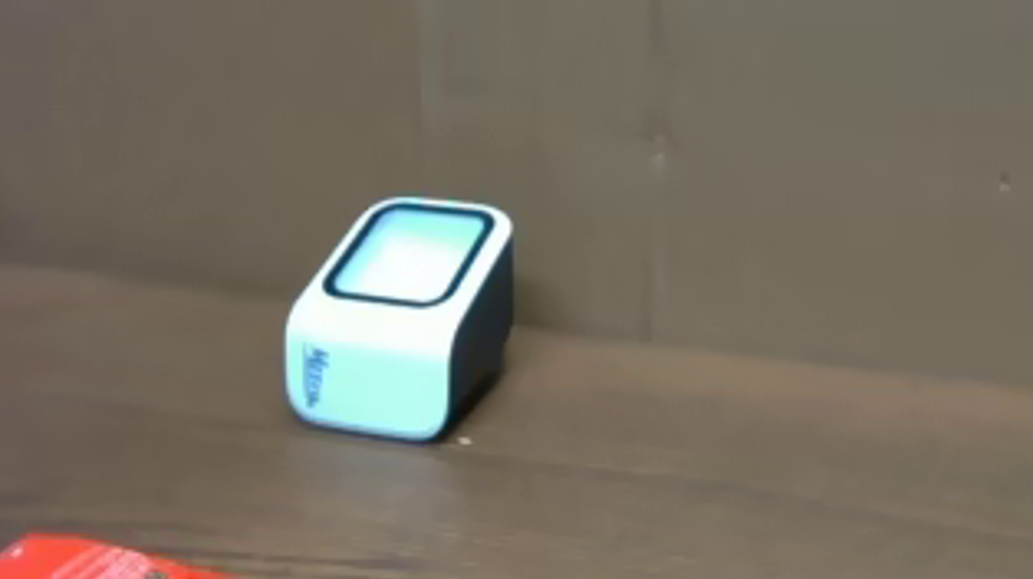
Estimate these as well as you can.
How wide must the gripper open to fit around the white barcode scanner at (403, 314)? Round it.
~11 centimetres
